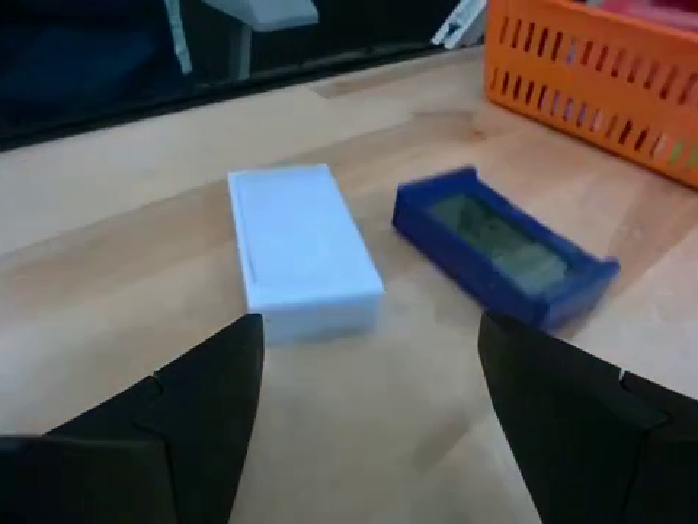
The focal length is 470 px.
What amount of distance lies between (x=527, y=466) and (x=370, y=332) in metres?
0.052

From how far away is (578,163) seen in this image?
0.703 ft

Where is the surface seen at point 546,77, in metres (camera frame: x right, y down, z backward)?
(0.093, -0.087, -0.225)

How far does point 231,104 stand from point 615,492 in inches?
8.60

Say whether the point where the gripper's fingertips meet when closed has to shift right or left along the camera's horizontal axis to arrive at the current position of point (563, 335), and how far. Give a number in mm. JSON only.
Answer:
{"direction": "right", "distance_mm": 52}

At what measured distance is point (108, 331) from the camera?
0.396 ft

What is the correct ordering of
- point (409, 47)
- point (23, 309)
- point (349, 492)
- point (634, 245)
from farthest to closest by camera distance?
point (409, 47)
point (634, 245)
point (23, 309)
point (349, 492)

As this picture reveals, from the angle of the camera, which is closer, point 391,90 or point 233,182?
point 233,182

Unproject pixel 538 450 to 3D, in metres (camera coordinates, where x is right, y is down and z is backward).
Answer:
(0.034, 0.033, -0.085)

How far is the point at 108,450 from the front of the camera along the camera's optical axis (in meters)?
0.046

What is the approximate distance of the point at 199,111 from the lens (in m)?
0.220

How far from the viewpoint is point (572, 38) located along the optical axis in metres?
0.207

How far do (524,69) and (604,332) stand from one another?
0.485 feet

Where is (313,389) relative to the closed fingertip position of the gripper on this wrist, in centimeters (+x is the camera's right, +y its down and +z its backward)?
(-1.6, 1.2, -0.4)

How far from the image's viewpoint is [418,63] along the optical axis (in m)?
0.298

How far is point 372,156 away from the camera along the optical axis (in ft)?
0.663

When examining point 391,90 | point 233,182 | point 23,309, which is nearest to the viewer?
point 23,309

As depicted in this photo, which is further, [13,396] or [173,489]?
[13,396]

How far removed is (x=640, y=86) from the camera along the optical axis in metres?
0.197

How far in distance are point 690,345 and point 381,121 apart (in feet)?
0.504

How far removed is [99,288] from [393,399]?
86 millimetres

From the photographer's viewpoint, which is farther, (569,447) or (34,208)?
(34,208)

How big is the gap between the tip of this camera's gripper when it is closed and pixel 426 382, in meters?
0.019

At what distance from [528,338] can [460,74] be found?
23.6 centimetres

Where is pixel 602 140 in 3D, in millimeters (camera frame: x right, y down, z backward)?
(117, -56, -221)

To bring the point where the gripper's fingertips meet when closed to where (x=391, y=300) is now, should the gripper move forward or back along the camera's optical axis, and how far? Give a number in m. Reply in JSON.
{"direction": "forward", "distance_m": 0.029}

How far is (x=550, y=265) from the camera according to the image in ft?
0.447
